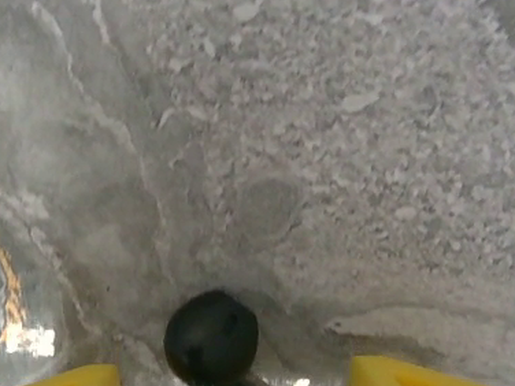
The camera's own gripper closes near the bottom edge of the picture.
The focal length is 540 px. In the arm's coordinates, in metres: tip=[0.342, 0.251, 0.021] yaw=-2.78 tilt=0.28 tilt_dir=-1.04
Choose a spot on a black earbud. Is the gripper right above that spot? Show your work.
Black earbud: at (212, 336)
Going straight down, the gripper lands at: (234, 384)
Error right in the image: about -0.003 m
Error up in the image: about 0.010 m
Image right, in the arm's axes = (cos(yaw), sin(yaw)) = (cos(-2.78), sin(-2.78)) = (-0.935, -0.354)
Image up, in the arm's axes = (-sin(yaw), cos(yaw)) = (0.354, -0.935)
Move = error right * image right + error up * image up = -0.003 * (-0.935, -0.354) + 0.010 * (0.354, -0.935) = (0.006, -0.008) m
New position = tip + move = (0.342, 0.251) + (0.006, -0.008) = (0.348, 0.243) m
Length of the move = sqrt(0.006^2 + (-0.008)^2) = 0.010 m
Lined up (within 0.02 m)? 0.010 < 0.02, so yes
